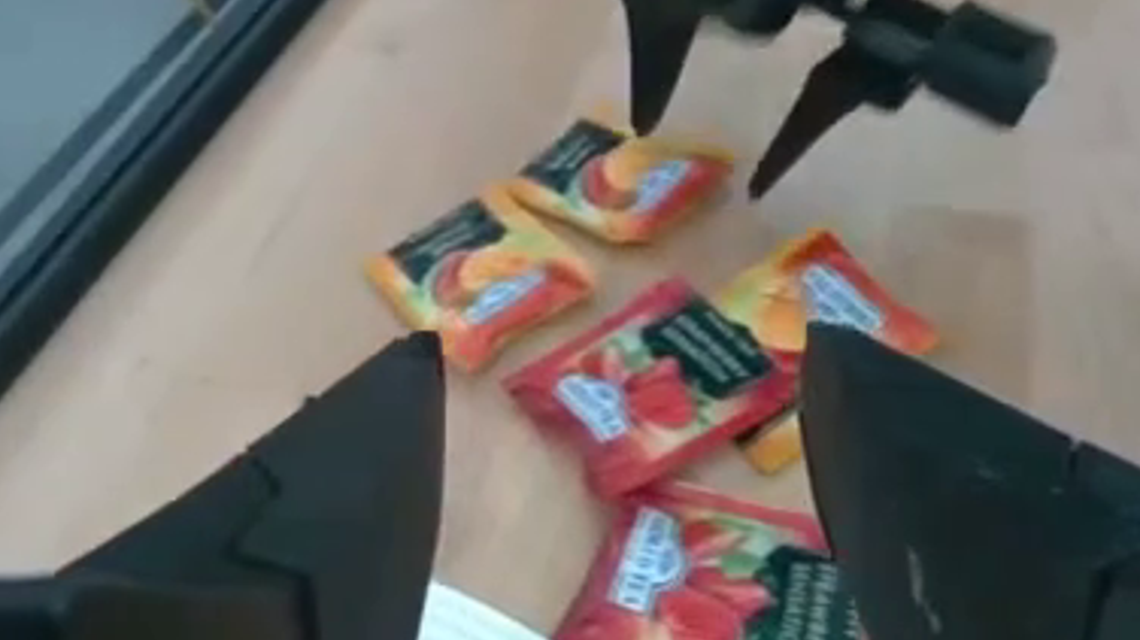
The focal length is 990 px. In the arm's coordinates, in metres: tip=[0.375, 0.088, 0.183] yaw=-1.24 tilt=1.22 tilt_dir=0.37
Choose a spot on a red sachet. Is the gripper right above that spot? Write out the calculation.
Red sachet: at (659, 383)
Where the gripper would land: below the image
Gap right in the image: about 0.013 m
Gap up in the image: about 0.127 m
Image right, in the arm's axes = (cos(yaw), sin(yaw)) = (cos(-1.24), sin(-1.24)) = (0.325, -0.946)
Image up, in the arm's axes = (-sin(yaw), cos(yaw)) = (0.946, 0.325)
Move = gap right * image right + gap up * image up = 0.013 * (0.325, -0.946) + 0.127 * (0.946, 0.325) = (0.124, 0.029) m
Target = tip + move = (0.375, 0.088) + (0.124, 0.029) = (0.499, 0.117) m
Distance to move = sqrt(0.124^2 + 0.029^2) = 0.127 m
Lined up (within 0.02 m)? 0.127 >= 0.02, so no
